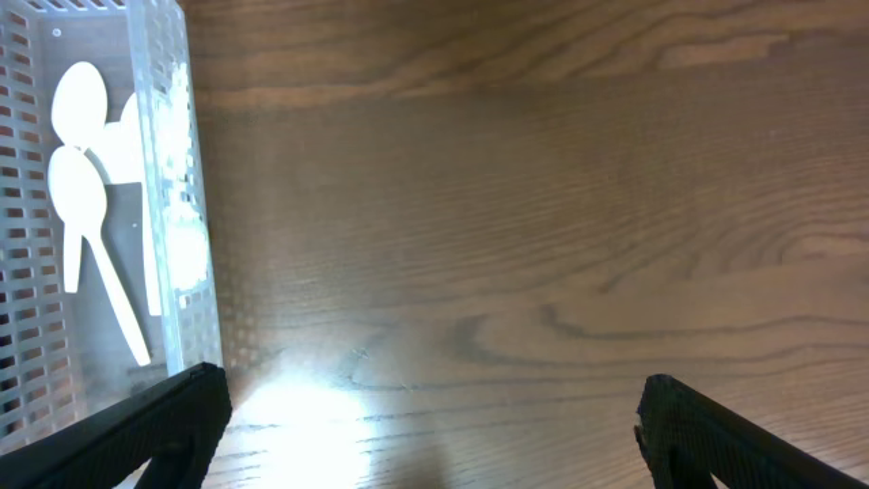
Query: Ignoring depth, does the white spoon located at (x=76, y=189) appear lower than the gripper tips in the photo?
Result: no
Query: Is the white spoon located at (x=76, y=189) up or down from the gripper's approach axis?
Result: down
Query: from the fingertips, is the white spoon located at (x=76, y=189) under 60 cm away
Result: yes
